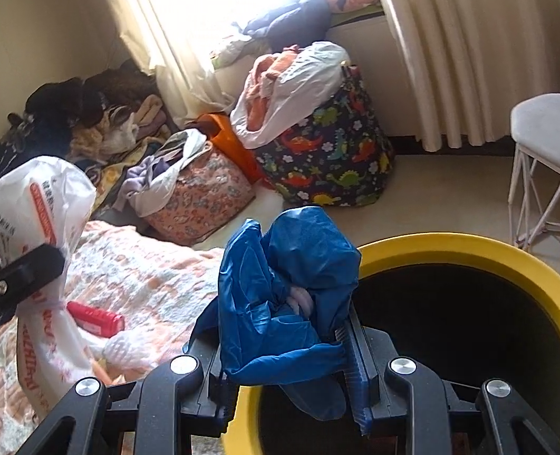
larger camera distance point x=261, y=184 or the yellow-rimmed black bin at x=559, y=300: point x=261, y=184
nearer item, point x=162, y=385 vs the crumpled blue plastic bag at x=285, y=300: point x=162, y=385
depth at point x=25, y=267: 11.4 centimeters
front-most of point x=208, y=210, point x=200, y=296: point x=200, y=296
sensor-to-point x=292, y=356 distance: 8.0 centimeters
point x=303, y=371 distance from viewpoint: 8.1 centimeters
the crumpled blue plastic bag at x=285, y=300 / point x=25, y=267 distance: 12.0 centimeters
